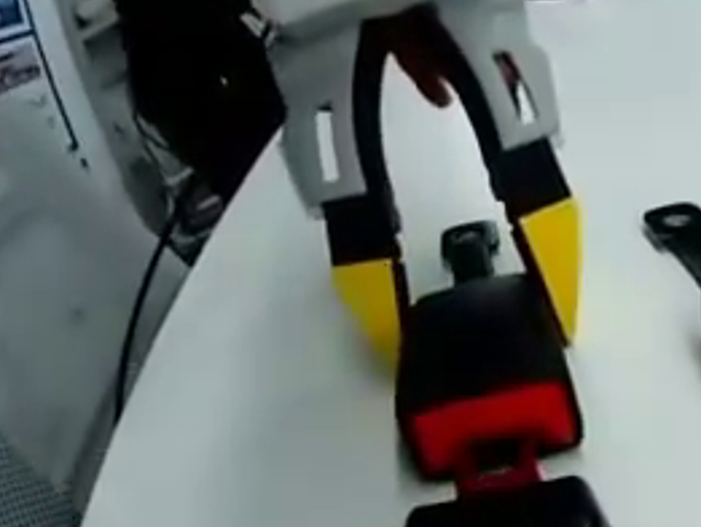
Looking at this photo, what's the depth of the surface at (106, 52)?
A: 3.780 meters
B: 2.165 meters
B

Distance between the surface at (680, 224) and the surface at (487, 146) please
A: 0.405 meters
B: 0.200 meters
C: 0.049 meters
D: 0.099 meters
D

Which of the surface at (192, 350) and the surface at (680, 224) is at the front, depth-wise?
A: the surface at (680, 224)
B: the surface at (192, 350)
A

